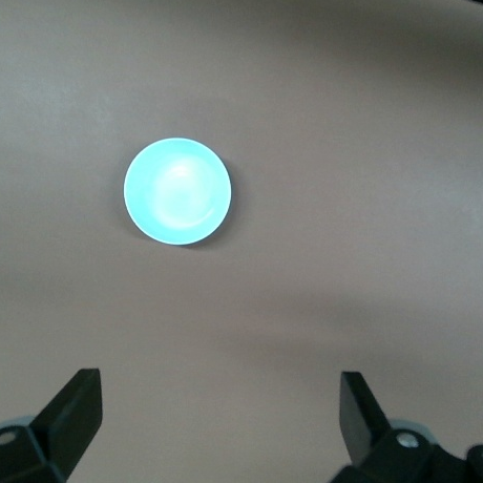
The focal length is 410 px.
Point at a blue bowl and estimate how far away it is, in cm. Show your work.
Pixel: (176, 190)
Edges: (123, 191), (231, 191)
Span in the image = 231 - 123 = 108 px
Physical span ≈ 12.3 cm
Distance = focal length · physical span / span in the image = 410 · 12.3 / 108 = 46.7 cm
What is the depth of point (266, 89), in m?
0.495
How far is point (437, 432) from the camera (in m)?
0.543
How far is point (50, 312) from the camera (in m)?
0.505
